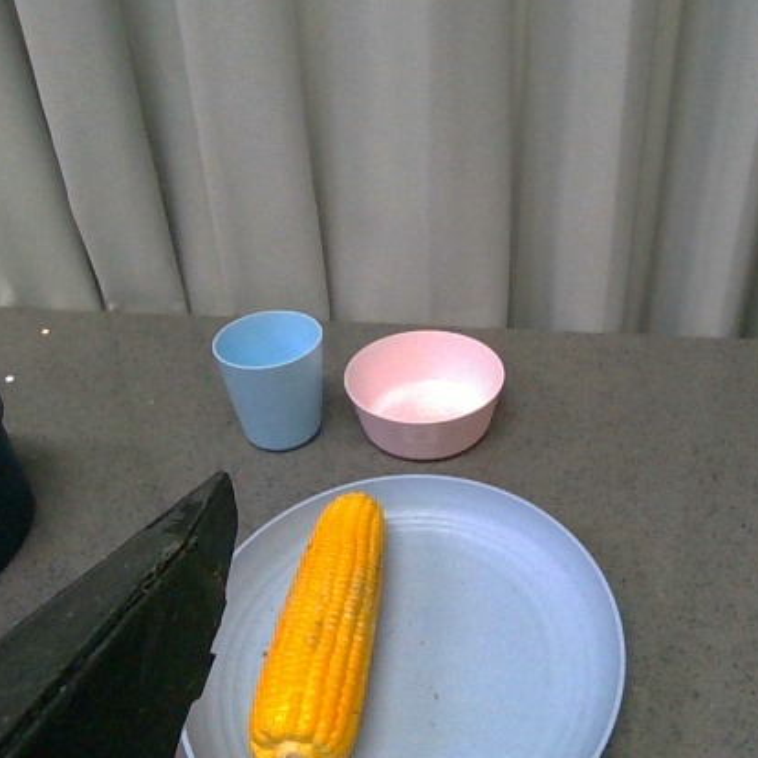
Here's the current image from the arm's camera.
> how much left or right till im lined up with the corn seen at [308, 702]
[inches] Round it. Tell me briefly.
About 3 in to the left.
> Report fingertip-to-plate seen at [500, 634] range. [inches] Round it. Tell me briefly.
About 13 in straight-line.
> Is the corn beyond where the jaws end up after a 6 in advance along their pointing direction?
No.
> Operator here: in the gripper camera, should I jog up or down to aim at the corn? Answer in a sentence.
Shift down, then it points at the corn.
